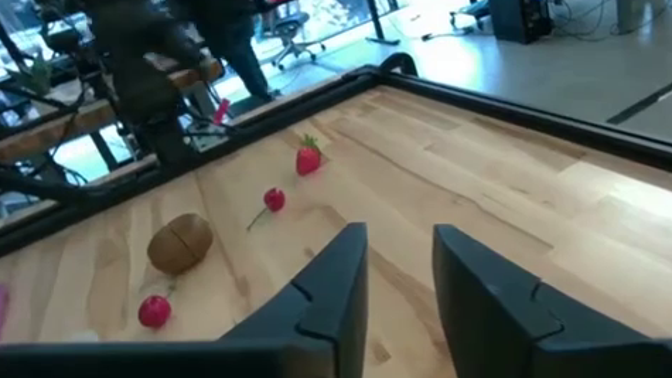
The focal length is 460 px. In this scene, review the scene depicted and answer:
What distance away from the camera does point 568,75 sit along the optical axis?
106.04 inches

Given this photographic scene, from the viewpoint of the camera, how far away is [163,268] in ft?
1.56

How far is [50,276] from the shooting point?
1.924ft

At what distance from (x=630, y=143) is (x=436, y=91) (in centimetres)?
31.9

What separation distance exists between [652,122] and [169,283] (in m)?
2.22

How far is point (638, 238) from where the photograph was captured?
318mm

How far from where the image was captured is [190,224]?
0.49 metres

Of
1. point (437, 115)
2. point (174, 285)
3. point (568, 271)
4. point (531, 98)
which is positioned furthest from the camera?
point (531, 98)

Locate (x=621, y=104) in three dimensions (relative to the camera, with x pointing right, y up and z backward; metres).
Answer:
(1.428, 0.423, -2.186)

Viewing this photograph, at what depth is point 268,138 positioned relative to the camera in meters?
0.77

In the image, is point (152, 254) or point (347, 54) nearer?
point (152, 254)

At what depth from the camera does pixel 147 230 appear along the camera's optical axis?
0.61 m

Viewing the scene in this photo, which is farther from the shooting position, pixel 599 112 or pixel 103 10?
pixel 599 112

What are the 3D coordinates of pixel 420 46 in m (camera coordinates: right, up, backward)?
(0.809, 1.360, -4.287)

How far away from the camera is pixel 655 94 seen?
216.4cm

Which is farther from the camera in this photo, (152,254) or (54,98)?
(54,98)

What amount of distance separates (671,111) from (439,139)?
203.7 centimetres

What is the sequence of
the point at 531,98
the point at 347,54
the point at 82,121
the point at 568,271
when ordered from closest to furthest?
the point at 568,271
the point at 82,121
the point at 531,98
the point at 347,54

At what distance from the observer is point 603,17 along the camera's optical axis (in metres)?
3.31

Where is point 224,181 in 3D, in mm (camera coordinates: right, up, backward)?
(-157, 11, -665)

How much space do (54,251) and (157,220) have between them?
0.15 metres

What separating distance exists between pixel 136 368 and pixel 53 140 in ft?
6.29

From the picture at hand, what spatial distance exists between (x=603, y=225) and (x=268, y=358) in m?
0.37
